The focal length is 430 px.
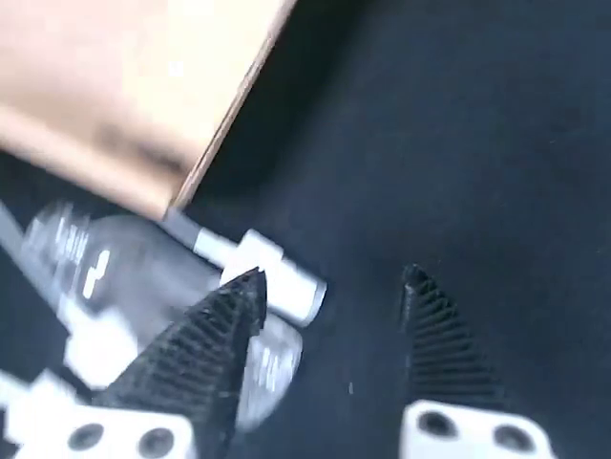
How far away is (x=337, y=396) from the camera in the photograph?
8.08 inches

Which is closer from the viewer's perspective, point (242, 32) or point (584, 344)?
point (242, 32)

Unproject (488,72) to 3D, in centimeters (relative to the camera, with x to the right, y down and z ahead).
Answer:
(8.5, -6.9, 19.8)

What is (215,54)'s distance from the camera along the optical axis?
0.179 metres

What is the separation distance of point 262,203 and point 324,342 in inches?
2.79

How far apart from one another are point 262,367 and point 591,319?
6.57 inches

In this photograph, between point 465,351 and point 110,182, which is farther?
point 110,182

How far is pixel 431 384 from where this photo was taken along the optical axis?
0.089m

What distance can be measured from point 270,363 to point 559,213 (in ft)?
0.509

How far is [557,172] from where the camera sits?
0.681 feet

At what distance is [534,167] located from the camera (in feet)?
0.675

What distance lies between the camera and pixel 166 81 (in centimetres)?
17.9

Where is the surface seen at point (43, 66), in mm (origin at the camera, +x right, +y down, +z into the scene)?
(-102, -62, 172)

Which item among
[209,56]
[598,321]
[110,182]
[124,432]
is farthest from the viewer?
[598,321]

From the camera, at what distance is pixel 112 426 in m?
0.077

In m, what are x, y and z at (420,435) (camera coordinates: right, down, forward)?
(0.021, 0.036, 0.075)

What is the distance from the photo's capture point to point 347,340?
0.203m

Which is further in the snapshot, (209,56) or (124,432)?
(209,56)

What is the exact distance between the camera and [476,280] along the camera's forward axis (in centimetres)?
20.8

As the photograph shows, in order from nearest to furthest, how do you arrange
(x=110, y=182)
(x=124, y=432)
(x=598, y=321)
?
(x=124, y=432)
(x=110, y=182)
(x=598, y=321)

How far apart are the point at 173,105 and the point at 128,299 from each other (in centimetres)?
8.4
